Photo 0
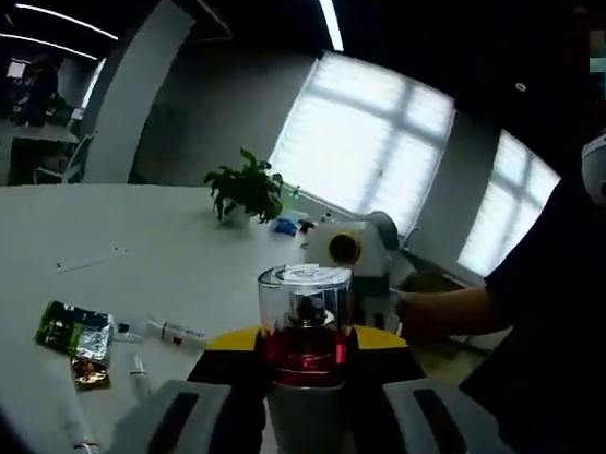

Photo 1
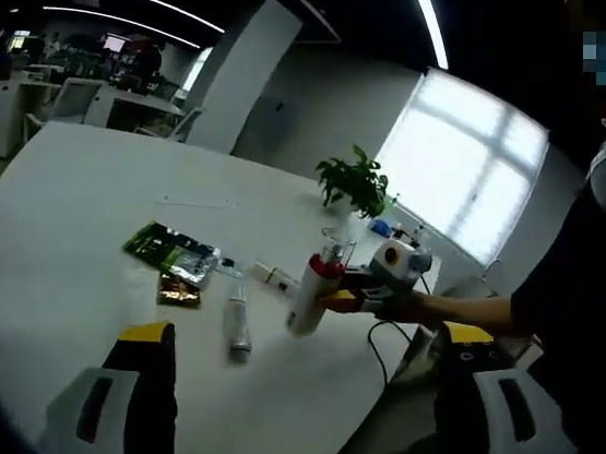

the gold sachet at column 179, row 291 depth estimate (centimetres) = 29.5
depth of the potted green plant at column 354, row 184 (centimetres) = 104.5
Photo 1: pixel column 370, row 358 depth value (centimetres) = 36.5
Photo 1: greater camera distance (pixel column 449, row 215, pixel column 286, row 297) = pixel column 449, row 215
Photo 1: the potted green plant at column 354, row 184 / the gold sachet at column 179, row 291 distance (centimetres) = 90.9
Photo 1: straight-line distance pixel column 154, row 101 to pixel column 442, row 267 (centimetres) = 367.5
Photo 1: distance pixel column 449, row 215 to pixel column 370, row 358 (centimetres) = 228.0
